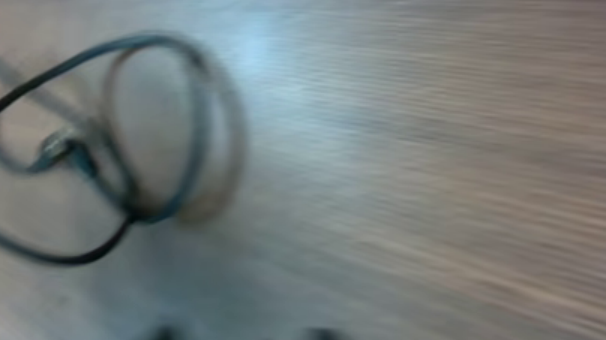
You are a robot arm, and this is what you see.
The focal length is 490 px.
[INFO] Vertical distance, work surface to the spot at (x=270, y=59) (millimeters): 0
